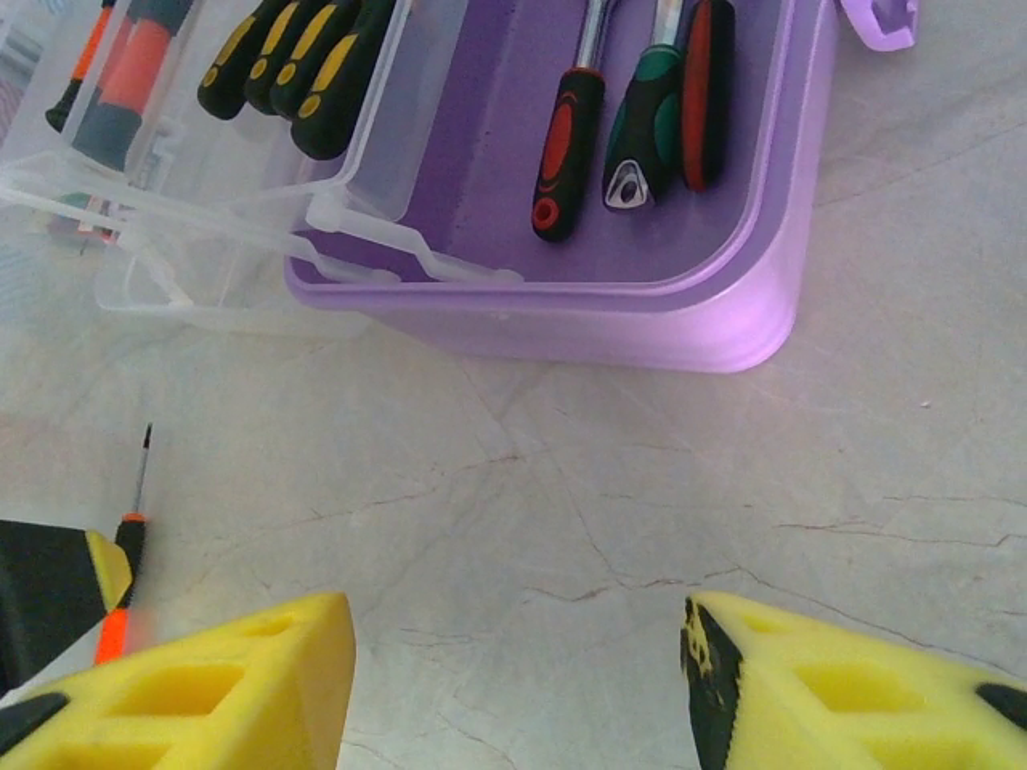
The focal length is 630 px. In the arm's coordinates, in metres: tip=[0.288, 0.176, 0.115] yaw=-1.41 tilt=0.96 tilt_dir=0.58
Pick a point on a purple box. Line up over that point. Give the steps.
Purple box: at (686, 284)
Going straight down, the gripper lands at: (701, 631)
Offset right in the image ≈ 0.025 m (measured in the arm's xy plane; from this camera angle, the point appears left of the landing spot)
Offset up in the image ≈ 0.066 m
Image right, in the arm's axes = (cos(yaw), sin(yaw)) = (cos(-1.41), sin(-1.41)) = (0.160, -0.987)
Image up, in the arm's axes = (-sin(yaw), cos(yaw)) = (0.987, 0.160)
Move = offset right * image right + offset up * image up = 0.025 * (0.160, -0.987) + 0.066 * (0.987, 0.160) = (0.069, -0.014) m
Goal = tip + move = (0.288, 0.176) + (0.069, -0.014) = (0.357, 0.162) m
Length of the move = sqrt(0.069^2 + (-0.014)^2) = 0.070 m
Lined up before the move (within 0.02 m)? 0.070 >= 0.02, so no
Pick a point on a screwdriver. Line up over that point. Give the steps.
Screwdriver: at (565, 167)
Going straight down, the gripper lands at: (701, 631)
Offset right in the image ≈ -0.023 m
Offset up in the image ≈ 0.157 m
Image right, in the arm's axes = (cos(yaw), sin(yaw)) = (cos(-1.41), sin(-1.41)) = (0.160, -0.987)
Image up, in the arm's axes = (-sin(yaw), cos(yaw)) = (0.987, 0.160)
Move = offset right * image right + offset up * image up = -0.023 * (0.160, -0.987) + 0.157 * (0.987, 0.160) = (0.151, 0.048) m
Goal = tip + move = (0.288, 0.176) + (0.151, 0.048) = (0.439, 0.224) m
Length of the move = sqrt(0.151^2 + 0.048^2) = 0.158 m
Lined up before the move (within 0.02 m)? 0.158 >= 0.02, so no
